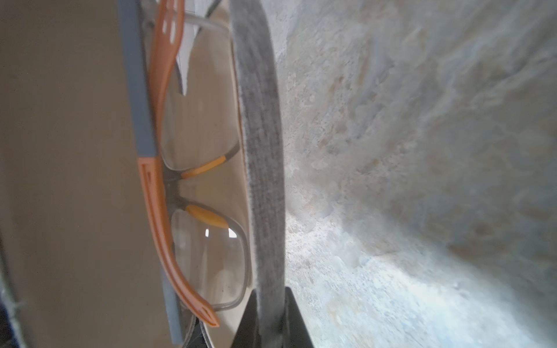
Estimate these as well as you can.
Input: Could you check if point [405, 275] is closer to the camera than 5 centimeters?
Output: No.
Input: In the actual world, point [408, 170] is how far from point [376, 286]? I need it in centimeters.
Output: 7 centimeters.
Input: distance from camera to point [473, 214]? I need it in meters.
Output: 0.08 meters.
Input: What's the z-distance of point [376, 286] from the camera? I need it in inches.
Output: 5 inches.
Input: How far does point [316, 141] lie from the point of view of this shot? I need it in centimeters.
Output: 16 centimeters.
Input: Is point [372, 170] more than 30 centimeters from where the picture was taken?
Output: No.
